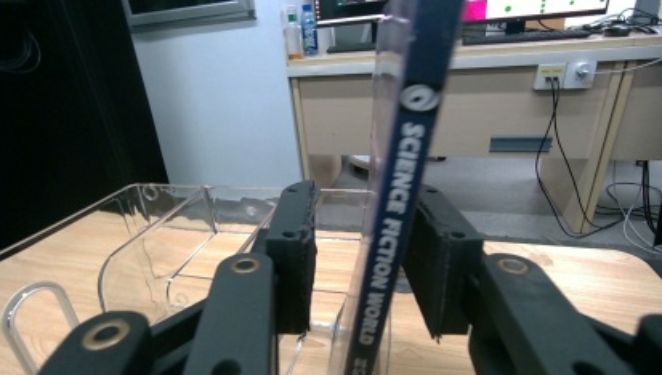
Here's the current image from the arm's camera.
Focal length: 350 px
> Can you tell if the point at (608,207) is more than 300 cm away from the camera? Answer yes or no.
No.
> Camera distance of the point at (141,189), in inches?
The depth is 12 in.
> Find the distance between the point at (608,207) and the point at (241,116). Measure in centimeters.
I get 177 cm.
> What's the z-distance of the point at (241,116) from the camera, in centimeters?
About 163 cm.
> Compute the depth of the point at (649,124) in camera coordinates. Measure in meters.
Maybe 1.23 m.
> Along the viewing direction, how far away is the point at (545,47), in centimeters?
Roughly 124 cm.
